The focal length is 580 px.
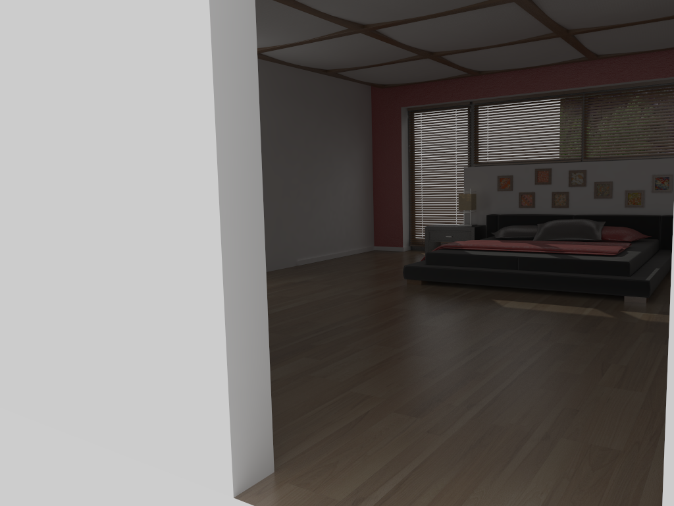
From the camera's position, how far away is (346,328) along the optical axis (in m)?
4.08

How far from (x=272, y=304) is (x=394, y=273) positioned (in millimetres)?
1975

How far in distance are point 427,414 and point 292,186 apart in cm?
508

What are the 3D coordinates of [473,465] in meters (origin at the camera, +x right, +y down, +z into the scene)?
(0.48, 0.75, 2.05)

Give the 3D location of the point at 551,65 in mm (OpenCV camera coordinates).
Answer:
(2575, -2251, 7016)

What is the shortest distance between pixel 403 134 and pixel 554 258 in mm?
3960

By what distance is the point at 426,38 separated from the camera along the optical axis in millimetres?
5456

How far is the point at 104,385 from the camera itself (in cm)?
222

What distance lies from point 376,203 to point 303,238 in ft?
5.86

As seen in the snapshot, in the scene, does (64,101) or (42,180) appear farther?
(42,180)

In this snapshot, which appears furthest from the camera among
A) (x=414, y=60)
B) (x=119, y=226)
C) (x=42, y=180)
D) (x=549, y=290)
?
(x=414, y=60)

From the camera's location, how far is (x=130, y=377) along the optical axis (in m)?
2.12

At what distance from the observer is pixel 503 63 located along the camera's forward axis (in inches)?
261

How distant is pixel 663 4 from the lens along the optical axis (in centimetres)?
455

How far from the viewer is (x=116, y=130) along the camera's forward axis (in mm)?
2017

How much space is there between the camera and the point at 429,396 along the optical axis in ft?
8.96

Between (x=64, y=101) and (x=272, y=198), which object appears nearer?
(x=64, y=101)

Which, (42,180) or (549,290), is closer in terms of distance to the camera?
(42,180)

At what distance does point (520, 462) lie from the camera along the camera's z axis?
206 cm

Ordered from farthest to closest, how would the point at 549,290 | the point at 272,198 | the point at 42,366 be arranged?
the point at 272,198, the point at 549,290, the point at 42,366

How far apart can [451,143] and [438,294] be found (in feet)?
12.0

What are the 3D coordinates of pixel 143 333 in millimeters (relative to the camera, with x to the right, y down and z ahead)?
(-679, 283, 2052)

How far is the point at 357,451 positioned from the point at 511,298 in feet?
10.4
